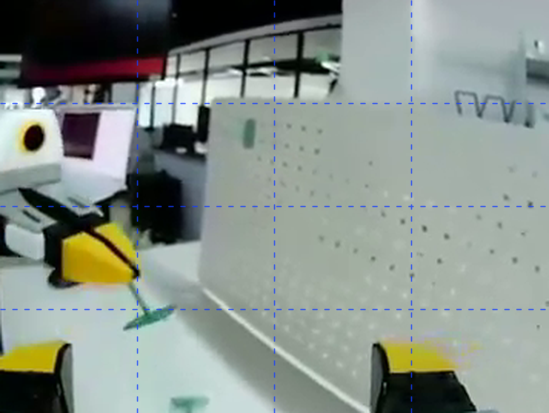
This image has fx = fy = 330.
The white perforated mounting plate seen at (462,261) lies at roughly 11.0 inches from the camera.
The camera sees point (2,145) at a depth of 6.7 inches.
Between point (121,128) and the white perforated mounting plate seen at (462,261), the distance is 35.4 inches.
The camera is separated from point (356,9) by 101.4 inches.
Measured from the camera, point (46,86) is 30.0 inches away.
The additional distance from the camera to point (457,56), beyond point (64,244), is 81.0 inches.
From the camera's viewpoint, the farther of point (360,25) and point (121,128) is point (360,25).
